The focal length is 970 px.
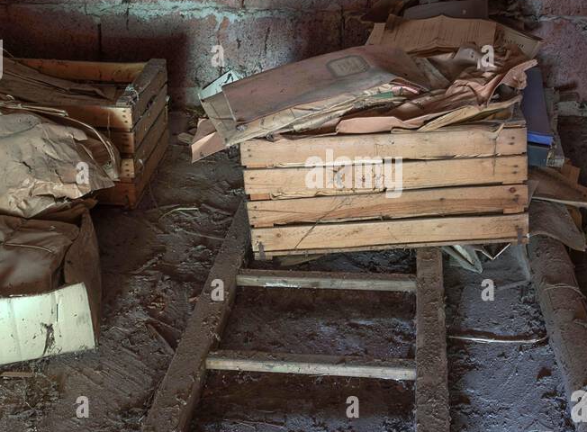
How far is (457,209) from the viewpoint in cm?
308

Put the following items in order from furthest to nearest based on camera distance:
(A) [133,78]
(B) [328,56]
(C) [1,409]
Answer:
1. (A) [133,78]
2. (B) [328,56]
3. (C) [1,409]

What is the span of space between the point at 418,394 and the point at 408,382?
0.24 m

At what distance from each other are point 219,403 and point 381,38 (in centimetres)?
163

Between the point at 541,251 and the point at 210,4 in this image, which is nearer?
the point at 541,251

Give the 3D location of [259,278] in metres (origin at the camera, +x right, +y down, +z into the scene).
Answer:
(-0.11, 0.20, 3.13)

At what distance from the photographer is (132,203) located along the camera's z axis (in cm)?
370

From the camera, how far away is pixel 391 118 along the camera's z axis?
293cm

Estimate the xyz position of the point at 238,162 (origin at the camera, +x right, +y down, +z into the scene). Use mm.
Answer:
(-232, -227, 4140)

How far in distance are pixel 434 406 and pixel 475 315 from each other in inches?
23.2

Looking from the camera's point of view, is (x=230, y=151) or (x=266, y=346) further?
(x=230, y=151)

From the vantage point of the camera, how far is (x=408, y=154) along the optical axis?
2991 mm

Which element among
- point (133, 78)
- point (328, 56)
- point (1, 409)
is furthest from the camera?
point (133, 78)

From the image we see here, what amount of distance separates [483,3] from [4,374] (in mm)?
2370

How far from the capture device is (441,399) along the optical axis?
8.19 feet

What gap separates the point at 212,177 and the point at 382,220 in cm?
109

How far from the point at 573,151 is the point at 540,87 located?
20.2 inches

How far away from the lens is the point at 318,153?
118 inches

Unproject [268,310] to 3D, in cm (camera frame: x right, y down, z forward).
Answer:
(-8, 30, 308)

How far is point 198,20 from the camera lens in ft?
14.5

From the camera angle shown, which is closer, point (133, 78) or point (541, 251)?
point (541, 251)

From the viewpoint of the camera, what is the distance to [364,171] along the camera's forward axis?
3027 mm

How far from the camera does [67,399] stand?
271 cm
